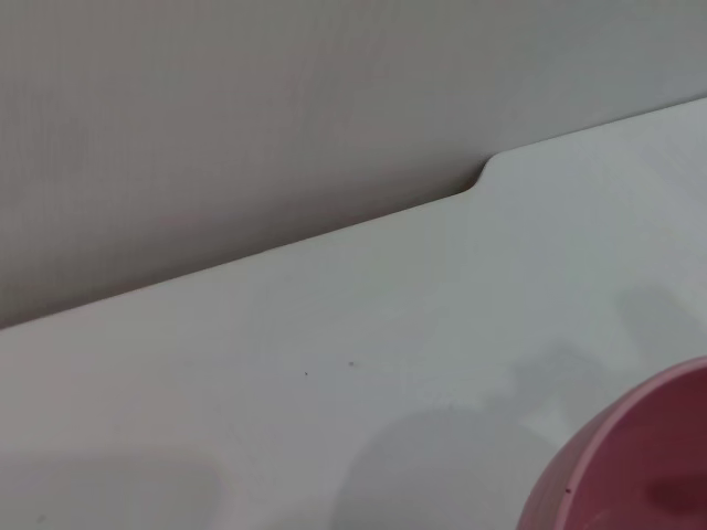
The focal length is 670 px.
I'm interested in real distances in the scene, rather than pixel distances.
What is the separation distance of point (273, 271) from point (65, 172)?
0.115 m

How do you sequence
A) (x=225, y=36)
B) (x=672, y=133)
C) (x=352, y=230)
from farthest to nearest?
(x=672, y=133) > (x=352, y=230) > (x=225, y=36)

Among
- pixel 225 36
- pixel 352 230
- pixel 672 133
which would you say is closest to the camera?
pixel 225 36

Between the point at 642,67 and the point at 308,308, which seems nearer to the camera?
the point at 308,308

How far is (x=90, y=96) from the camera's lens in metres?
0.265

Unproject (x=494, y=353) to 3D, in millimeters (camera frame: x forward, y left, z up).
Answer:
(357, -78, -46)

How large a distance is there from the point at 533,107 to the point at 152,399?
0.317 metres

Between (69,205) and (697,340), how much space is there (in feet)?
1.158

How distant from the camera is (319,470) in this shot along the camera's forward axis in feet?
0.948

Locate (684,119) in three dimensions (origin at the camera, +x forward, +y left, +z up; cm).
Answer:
(58.7, -29.2, 12.8)

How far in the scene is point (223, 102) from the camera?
0.304 m

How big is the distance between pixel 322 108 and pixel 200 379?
0.482ft

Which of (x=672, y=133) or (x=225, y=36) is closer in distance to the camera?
(x=225, y=36)

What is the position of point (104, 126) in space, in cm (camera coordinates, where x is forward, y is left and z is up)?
(27.9, 9.9, 5.8)

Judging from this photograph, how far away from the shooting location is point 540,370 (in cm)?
35.6

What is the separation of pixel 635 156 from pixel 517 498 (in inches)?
12.96

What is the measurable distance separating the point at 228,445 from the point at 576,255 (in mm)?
255

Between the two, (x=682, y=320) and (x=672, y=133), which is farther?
(x=672, y=133)

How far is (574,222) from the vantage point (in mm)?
451

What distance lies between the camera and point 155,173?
1.032ft

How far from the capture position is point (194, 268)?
0.383 m

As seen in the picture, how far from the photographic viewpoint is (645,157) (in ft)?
1.737

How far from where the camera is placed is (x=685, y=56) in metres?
0.539
